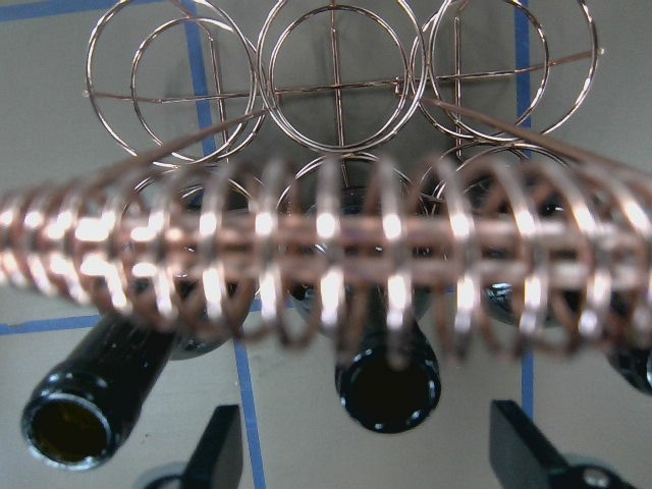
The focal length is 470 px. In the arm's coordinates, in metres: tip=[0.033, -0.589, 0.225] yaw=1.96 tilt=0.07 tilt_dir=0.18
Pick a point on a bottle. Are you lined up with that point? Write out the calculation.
Bottle: pixel (83, 412)
Going straight down, the gripper lands at: (348, 274)
Offset right in the picture: about -0.077 m
Offset up in the picture: about 0.022 m, ignoring height (the point only appears below the landing spot because of the viewpoint)
Picture right, in the arm's axes = (cos(yaw), sin(yaw)) = (cos(1.96), sin(1.96)) = (-0.379, 0.925)
Picture up, in the arm's axes = (-sin(yaw), cos(yaw)) = (-0.925, -0.379)
Move = offset right * picture right + offset up * picture up = -0.077 * (-0.379, 0.925) + 0.022 * (-0.925, -0.379) = (0.009, -0.080) m
Target = tip + move = (0.033, -0.589) + (0.009, -0.080) = (0.042, -0.669) m
Length of the move = sqrt(0.009^2 + (-0.080)^2) = 0.081 m
Lined up (within 0.02 m)? 0.081 >= 0.02, so no
